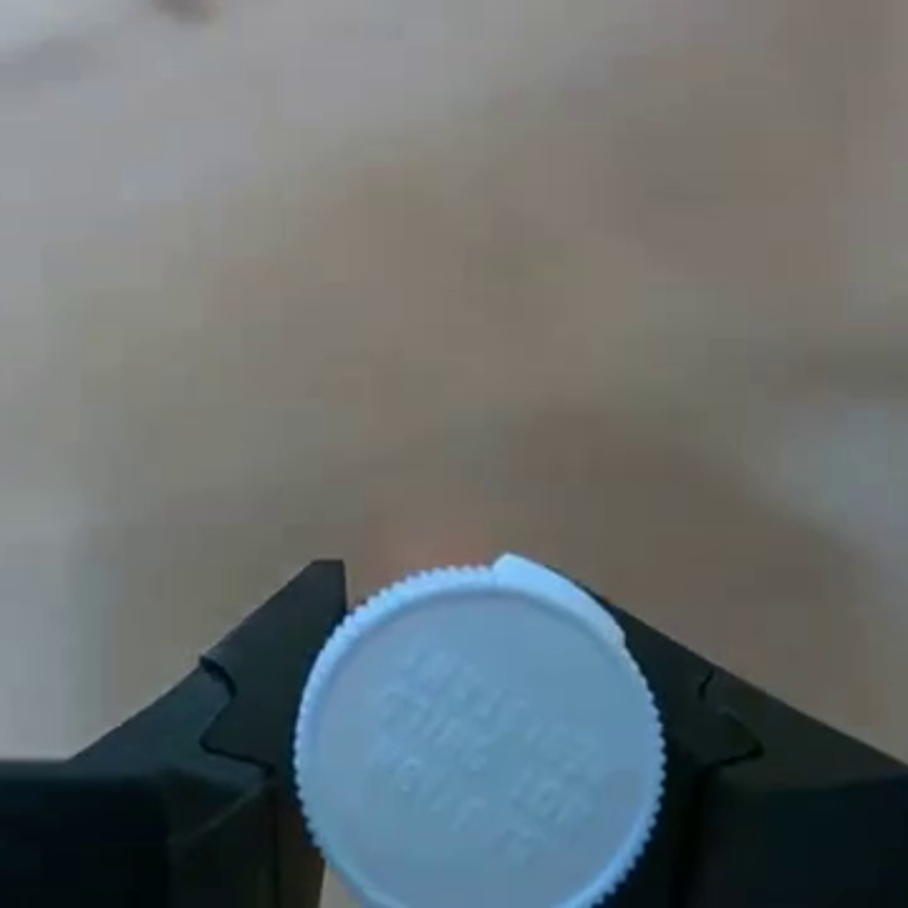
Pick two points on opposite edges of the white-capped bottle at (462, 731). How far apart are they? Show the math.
Actual size ≈ 2.5 cm
Opposite edges: (296, 731), (662, 731)
Size in pixels = 662 - 296 = 366 px
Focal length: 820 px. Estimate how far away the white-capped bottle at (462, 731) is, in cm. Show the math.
Depth = focal length * actual size / size in pixels = 820 * 2.5 / 366 = 5.6 cm
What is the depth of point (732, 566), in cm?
12.1
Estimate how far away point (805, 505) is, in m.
0.12
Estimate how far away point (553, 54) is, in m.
0.12
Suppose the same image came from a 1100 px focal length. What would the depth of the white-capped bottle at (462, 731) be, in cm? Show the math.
Depth = focal length * actual size / size in pixels = 1100 * 2.5 / 366 = 7.5 cm
